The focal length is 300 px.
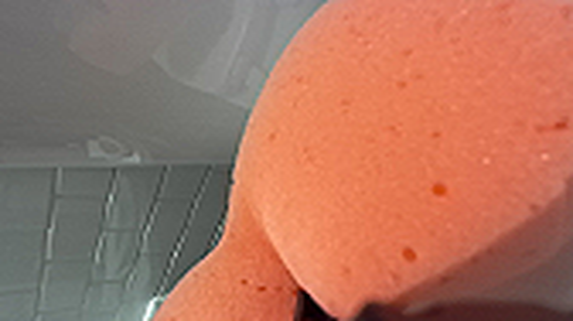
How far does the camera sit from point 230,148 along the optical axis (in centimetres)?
35.2

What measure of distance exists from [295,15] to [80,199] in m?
0.477

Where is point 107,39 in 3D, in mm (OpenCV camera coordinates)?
(-132, -96, 229)

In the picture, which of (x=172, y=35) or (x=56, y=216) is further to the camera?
(x=56, y=216)

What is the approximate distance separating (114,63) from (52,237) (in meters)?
0.452

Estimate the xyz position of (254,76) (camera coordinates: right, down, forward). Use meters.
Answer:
(-0.025, -0.087, 0.302)

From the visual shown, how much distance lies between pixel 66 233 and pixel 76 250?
4.9cm

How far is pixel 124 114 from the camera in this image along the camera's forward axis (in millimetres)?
272

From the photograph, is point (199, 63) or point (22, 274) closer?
point (199, 63)

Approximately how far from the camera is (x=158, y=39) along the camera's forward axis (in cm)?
24.5

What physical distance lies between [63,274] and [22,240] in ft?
0.388

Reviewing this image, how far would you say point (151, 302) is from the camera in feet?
2.464

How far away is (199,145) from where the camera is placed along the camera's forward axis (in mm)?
330

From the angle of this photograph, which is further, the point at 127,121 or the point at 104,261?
the point at 104,261

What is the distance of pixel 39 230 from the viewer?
1.684 feet

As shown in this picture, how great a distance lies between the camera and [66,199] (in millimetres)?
505

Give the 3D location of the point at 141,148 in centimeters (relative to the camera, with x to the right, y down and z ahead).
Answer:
(-14.1, -1.5, 30.6)

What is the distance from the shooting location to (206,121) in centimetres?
31.1

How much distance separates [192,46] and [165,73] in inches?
1.35

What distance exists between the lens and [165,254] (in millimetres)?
682

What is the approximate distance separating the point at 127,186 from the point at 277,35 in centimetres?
41.1
